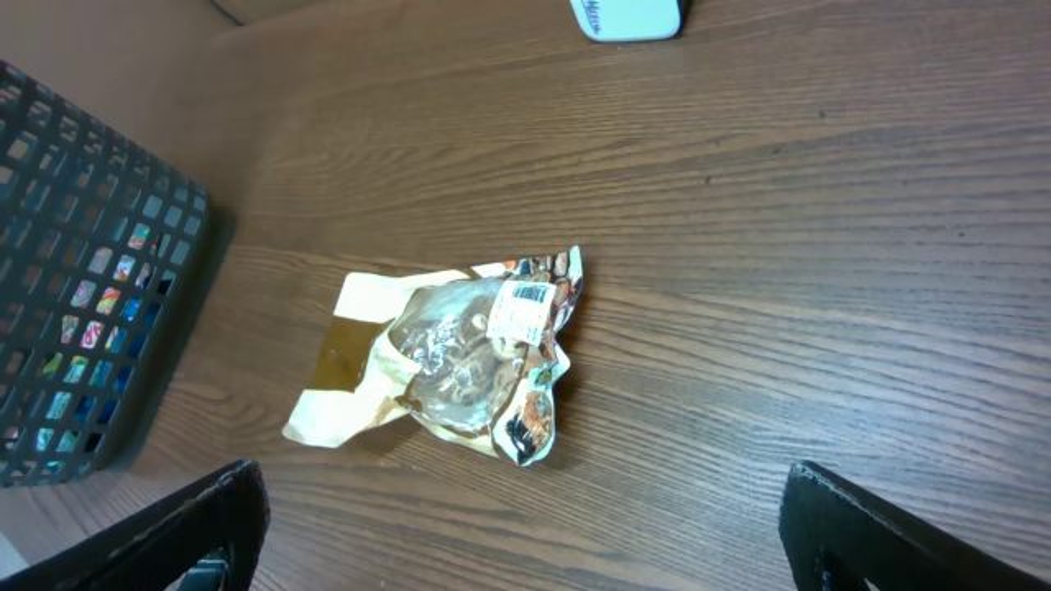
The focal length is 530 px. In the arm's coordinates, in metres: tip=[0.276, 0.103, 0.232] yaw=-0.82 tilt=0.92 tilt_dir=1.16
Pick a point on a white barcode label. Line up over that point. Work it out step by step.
White barcode label: pixel (519, 314)
Going straight down, the gripper lands at: (724, 503)
Gap right in the image ≈ -0.113 m
Gap up in the image ≈ 0.121 m
Image right, in the arm's axes = (cos(yaw), sin(yaw)) = (cos(-0.82), sin(-0.82)) = (0.682, -0.731)
Image up, in the arm's axes = (-sin(yaw), cos(yaw)) = (0.731, 0.682)
Move = gap right * image right + gap up * image up = -0.113 * (0.682, -0.731) + 0.121 * (0.731, 0.682) = (0.011, 0.165) m
Target = tip + move = (0.276, 0.103) + (0.011, 0.165) = (0.287, 0.268) m
Distance to move = sqrt(0.011^2 + 0.165^2) = 0.165 m
Lined up to begin with (within 0.02 m)? 0.165 >= 0.02, so no
